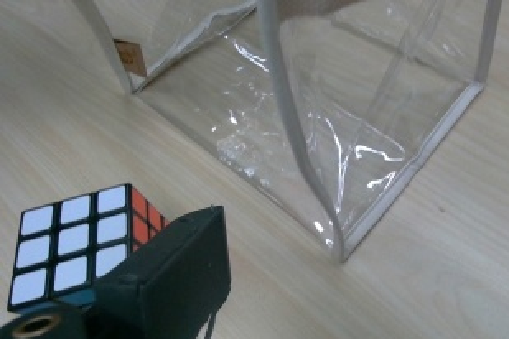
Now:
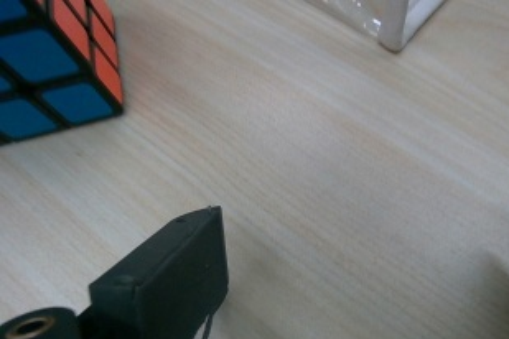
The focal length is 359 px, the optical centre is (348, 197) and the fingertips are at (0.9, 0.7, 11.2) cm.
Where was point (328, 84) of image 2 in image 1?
[298, 285]
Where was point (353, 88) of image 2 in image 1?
[313, 288]
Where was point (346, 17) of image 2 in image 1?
[316, 231]
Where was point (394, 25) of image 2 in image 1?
[338, 246]
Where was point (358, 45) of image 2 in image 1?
[320, 254]
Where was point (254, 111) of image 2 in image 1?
[253, 304]
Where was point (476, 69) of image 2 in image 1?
[391, 275]
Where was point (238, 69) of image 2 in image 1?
[245, 272]
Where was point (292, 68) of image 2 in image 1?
[278, 271]
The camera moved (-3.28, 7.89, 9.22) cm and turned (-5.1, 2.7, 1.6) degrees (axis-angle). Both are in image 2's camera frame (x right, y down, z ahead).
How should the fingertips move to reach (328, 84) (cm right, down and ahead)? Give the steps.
Match in image 1: (298, 285)
Lens distortion: small
With the camera's turn undone = (298, 285) rotated by (5.1, -2.7, -1.6) degrees = (284, 254)
Shift in y = 254 - 84 = 170 px
Pixels from centre = 254 - 197 = 57 px
Depth = (focal length × move down - pixels from centre × move ahead) / shift = (359 × 7.89 - 57 × 9.22) / 170 = (2832.51 - 525.54) / 170 = 2306.97 / 170 = 13.6 cm
Right of the camera = (x - centre x) × depth / focal length = (328 - 348) × 13.6 / 359 = -0.8 cm
Down from the camera = (y - centre y) × depth / focal length = (84 - 197) × 13.6 / 359 = -4.3 cm
Offset = (right, down, depth) - fingertips = (-0.8, -4.3, 13.6) - (0.9, 0.7, 11.2) = (-1.7, -5.0, 2.4) cm
Would closing now pinch that exact spot? no
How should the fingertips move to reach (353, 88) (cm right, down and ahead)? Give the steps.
Match in image 1: (313, 288)
Lens distortion: small
With the camera's turn undone = (313, 288) rotated by (5.1, -2.7, -1.6) degrees = (299, 256)
Shift in y = 256 - 88 = 168 px
Pixels from centre = 256 - 197 = 59 px
Depth = (focal length × move down - pixels from centre × move ahead) / shift = (359 × 7.89 - 59 × 9.22) / 168 = (2832.51 - 543.98) / 168 = 2288.53 / 168 = 13.6 cm
Right of the camera = (x - centre x) × depth / focal length = (353 - 348) × 13.6 / 359 = 0.2 cm
Down from the camera = (y - centre y) × depth / focal length = (88 - 197) × 13.6 / 359 = -4.1 cm
Offset = (right, down, depth) - fingertips = (0.2, -4.1, 13.6) - (0.9, 0.7, 11.2) = (-0.7, -4.8, 2.4) cm
Would closing now pinch that exact spot? no
